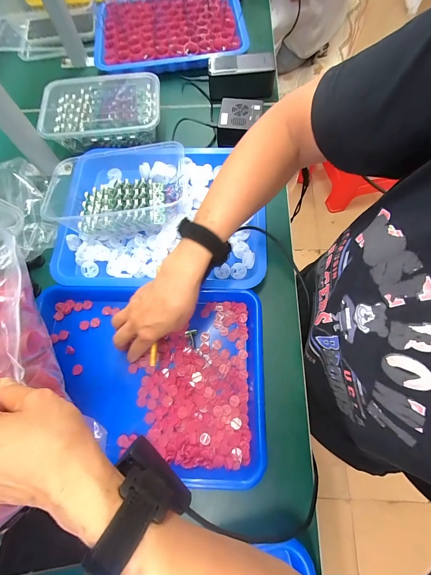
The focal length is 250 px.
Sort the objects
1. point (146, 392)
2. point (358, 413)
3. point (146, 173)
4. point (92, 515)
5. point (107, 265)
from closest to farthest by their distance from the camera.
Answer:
point (92, 515) → point (358, 413) → point (146, 392) → point (107, 265) → point (146, 173)

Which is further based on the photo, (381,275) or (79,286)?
(79,286)

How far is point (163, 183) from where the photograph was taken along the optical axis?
0.449m

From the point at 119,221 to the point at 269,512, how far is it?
17.62 inches

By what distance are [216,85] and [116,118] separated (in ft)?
0.691

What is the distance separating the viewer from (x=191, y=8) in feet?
1.884

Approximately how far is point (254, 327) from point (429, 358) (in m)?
0.218

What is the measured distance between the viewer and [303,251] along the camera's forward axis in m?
1.216

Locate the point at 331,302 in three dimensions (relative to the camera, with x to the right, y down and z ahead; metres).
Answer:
(0.123, 0.016, 0.262)

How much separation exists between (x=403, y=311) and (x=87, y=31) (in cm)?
84.7

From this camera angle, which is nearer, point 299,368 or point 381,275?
point 381,275

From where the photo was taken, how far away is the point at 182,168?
441mm

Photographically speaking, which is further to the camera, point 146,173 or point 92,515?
point 146,173

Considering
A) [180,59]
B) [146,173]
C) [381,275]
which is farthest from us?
[180,59]

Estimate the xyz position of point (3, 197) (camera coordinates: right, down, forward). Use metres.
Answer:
(-0.360, -0.153, 0.427)

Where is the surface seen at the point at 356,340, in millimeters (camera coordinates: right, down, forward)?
(128, 48, 226)

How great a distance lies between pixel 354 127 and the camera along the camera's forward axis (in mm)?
213

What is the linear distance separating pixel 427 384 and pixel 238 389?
217 mm

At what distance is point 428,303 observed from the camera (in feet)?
0.591

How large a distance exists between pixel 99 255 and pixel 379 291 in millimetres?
381

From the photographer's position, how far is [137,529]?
0.496 ft

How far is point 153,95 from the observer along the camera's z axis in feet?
1.537

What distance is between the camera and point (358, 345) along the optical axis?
223mm
